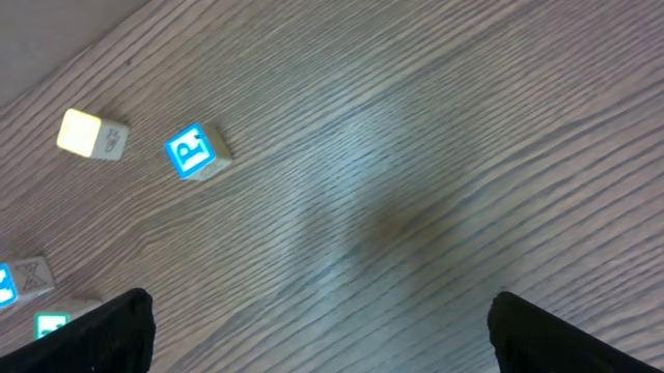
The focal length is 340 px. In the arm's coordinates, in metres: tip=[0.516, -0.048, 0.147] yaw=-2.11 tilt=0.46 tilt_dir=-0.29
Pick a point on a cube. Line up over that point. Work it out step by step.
Cube: at (93, 136)
Spot straight below the gripper: (355, 235)
Gap right in the image ≈ -0.189 m
Gap up in the image ≈ 0.072 m
Image right, in the arm's axes = (cos(yaw), sin(yaw)) = (cos(-2.11), sin(-2.11)) = (-0.513, -0.858)
Image up, in the arm's axes = (-sin(yaw), cos(yaw)) = (0.858, -0.513)
Move = gap right · image right + gap up · image up = -0.189 · (-0.513, -0.858) + 0.072 · (0.858, -0.513) = (0.159, 0.125) m
Target = tip + move = (0.516, -0.048) + (0.159, 0.125) = (0.675, 0.077) m
Length of the move = √(0.159² + 0.125²) = 0.202 m
Lined up before moving (within 0.02 m)? 0.202 ≥ 0.02, so no
